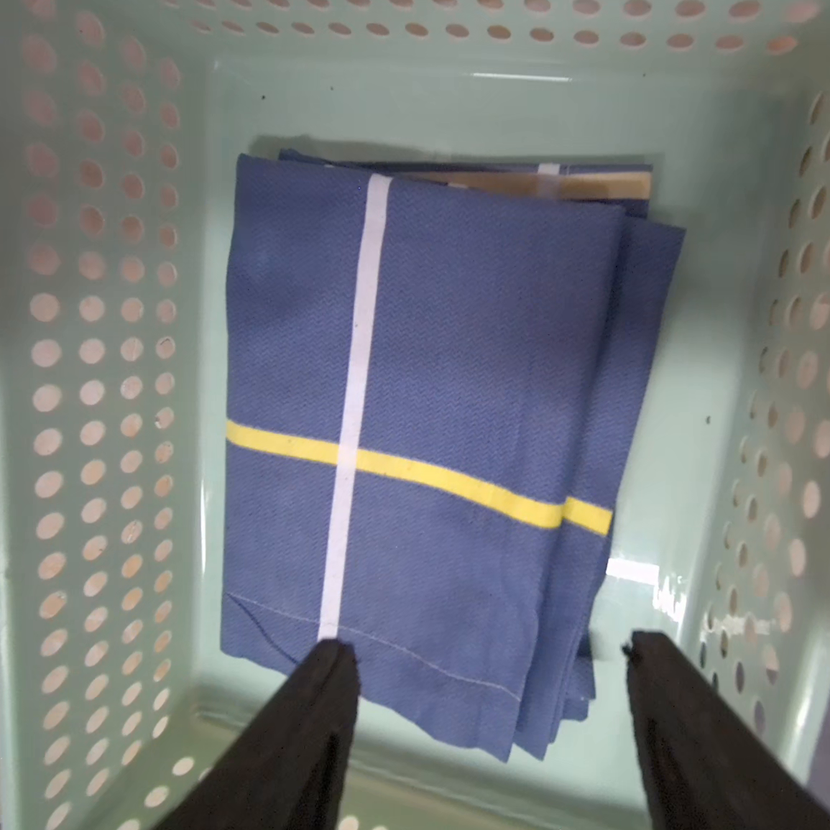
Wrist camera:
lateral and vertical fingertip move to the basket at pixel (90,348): left: 6 inches, up: 1 inch
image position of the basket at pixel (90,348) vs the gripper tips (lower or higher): higher
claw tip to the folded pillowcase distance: 4 inches
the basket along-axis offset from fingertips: 4 inches
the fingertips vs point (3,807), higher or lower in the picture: higher
